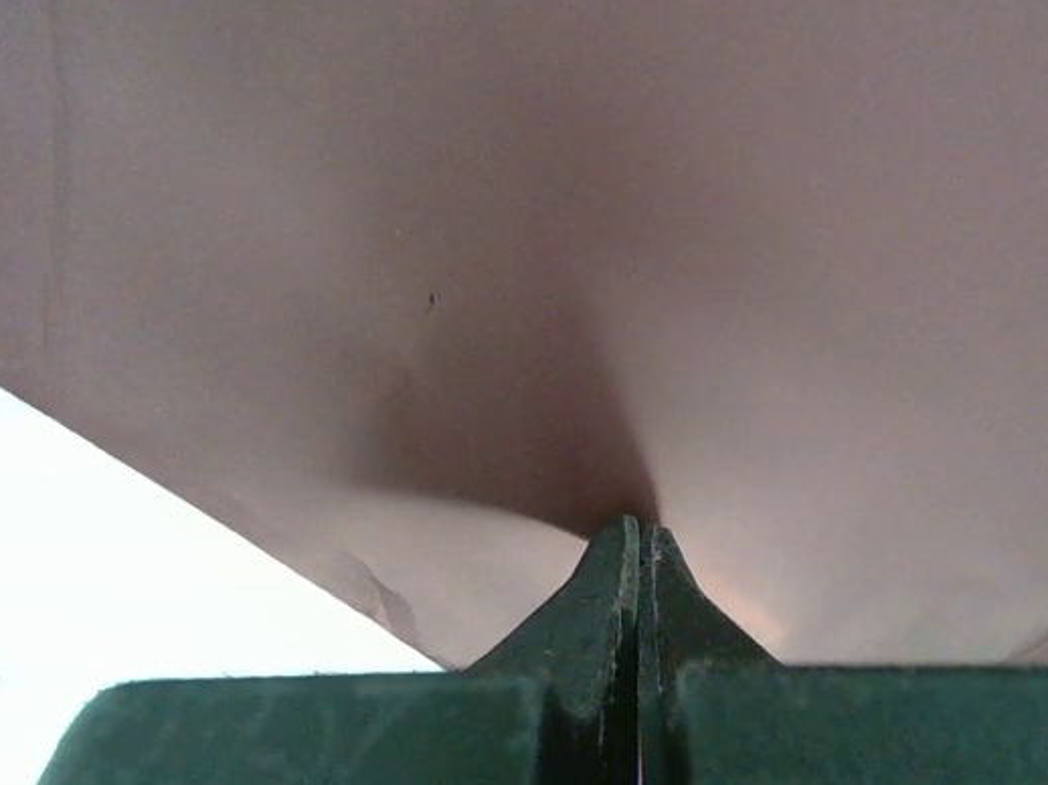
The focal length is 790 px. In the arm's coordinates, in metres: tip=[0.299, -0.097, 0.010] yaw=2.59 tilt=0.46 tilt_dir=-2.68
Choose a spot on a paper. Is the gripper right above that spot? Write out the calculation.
Paper: pixel (701, 193)
Where the gripper would land: (634, 527)
Gap right in the picture ≈ 0.011 m
Gap up in the picture ≈ 0.063 m
Picture right, in the arm's axes = (cos(yaw), sin(yaw)) = (cos(2.59), sin(2.59)) = (-0.852, 0.524)
Picture up, in the arm's axes = (-sin(yaw), cos(yaw)) = (-0.524, -0.852)
Move = gap right × picture right + gap up × picture up = 0.011 × (-0.852, 0.524) + 0.063 × (-0.524, -0.852) = (-0.042, -0.048) m
New position = tip + move = (0.299, -0.097) + (-0.042, -0.048) = (0.257, -0.145) m
Distance to move = √((-0.042)² + (-0.048)²) = 0.064 m
Lined up (within 0.02 m)? 0.064 ≥ 0.02, so no
